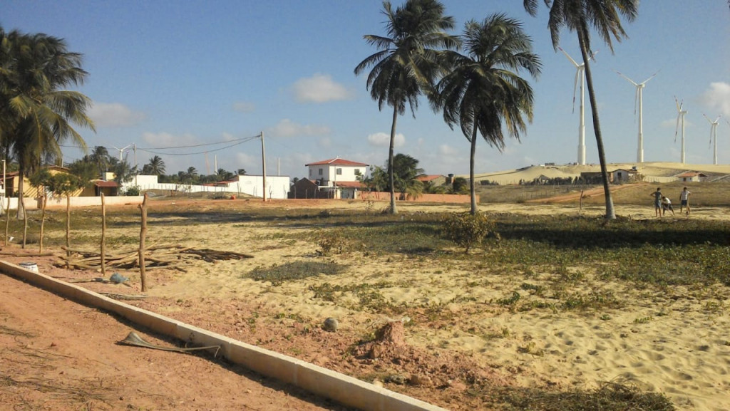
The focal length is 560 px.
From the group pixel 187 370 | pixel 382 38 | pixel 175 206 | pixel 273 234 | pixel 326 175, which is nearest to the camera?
pixel 187 370

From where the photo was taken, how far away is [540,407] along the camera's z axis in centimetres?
477

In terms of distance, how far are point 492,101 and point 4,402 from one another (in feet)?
75.8

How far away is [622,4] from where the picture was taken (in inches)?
805

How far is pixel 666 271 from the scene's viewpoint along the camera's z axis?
11344 millimetres

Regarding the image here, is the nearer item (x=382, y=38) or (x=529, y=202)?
(x=382, y=38)

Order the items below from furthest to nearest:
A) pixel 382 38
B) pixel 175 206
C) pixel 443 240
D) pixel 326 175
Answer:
pixel 326 175 → pixel 175 206 → pixel 382 38 → pixel 443 240

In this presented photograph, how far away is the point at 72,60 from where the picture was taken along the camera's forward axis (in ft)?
97.8

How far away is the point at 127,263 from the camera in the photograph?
44.1ft

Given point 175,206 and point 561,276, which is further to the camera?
point 175,206

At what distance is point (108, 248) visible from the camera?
17.8 m

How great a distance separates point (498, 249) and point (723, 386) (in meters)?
10.2

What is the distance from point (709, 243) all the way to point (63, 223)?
91.6 feet

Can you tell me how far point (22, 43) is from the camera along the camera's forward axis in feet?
92.6

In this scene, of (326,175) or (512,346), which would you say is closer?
(512,346)

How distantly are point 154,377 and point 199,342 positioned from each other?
104cm

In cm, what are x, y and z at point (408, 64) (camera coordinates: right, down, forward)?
(232, -748, 2977)

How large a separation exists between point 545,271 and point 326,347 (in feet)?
22.4

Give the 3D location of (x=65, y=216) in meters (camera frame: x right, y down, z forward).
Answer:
(-17.38, 0.66, 32.56)

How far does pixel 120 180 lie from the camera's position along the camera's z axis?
72688 mm

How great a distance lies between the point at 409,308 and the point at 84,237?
1681 cm

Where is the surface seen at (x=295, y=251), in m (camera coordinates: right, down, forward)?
(-2.03, 1.35, 16.39)

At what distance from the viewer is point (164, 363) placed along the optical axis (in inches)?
242
